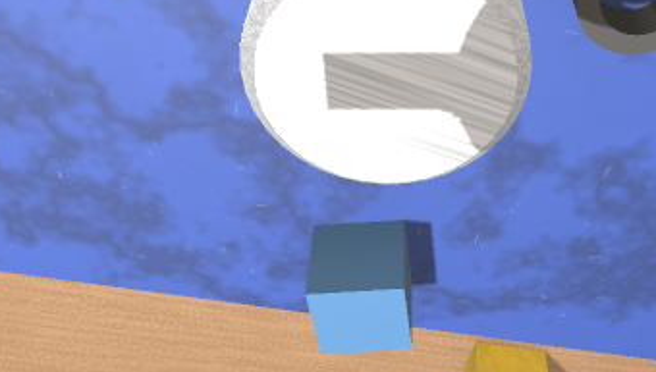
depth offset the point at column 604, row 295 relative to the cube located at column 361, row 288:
5 centimeters
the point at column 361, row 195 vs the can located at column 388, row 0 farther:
the point at column 361, row 195
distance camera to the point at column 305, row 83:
20 centimeters
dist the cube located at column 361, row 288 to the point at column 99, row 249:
14 centimeters
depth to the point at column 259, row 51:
20 centimeters
